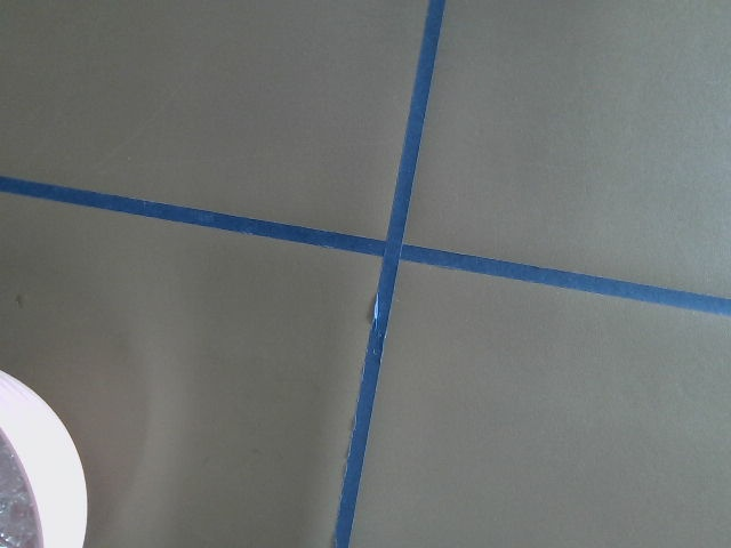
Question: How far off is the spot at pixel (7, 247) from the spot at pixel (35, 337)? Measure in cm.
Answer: 6.2 cm

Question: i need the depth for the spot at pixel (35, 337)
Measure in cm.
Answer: 34.2 cm

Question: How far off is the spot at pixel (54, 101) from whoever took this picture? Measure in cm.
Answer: 34.4 cm

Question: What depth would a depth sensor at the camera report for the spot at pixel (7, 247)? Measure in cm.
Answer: 34.4 cm

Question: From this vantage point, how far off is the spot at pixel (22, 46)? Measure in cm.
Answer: 34.6 cm

